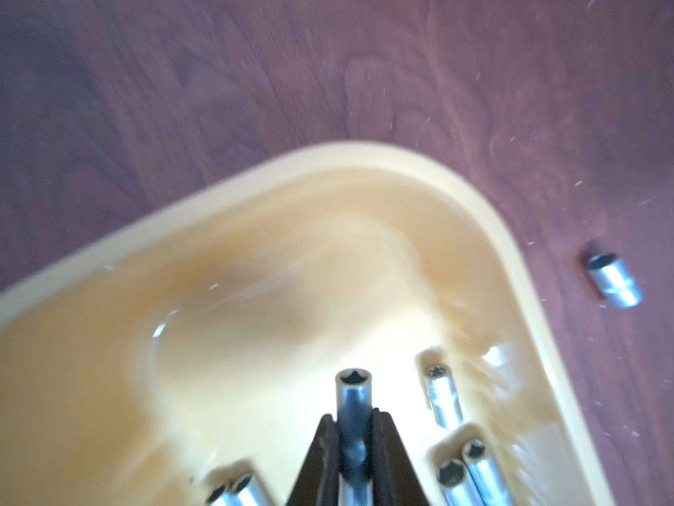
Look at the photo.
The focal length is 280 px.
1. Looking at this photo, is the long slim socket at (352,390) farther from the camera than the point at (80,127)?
No.
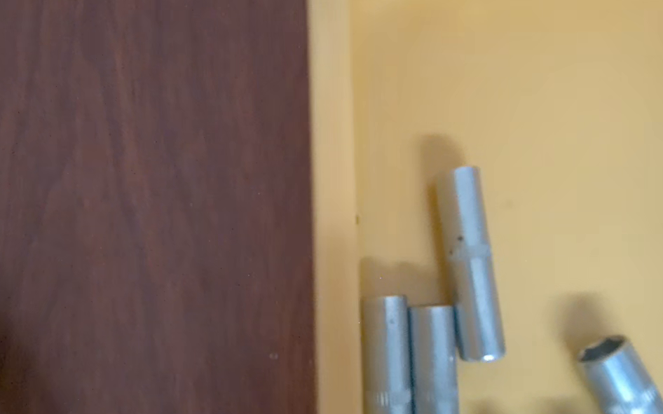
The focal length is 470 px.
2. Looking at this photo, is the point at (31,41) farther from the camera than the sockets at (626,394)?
Yes.
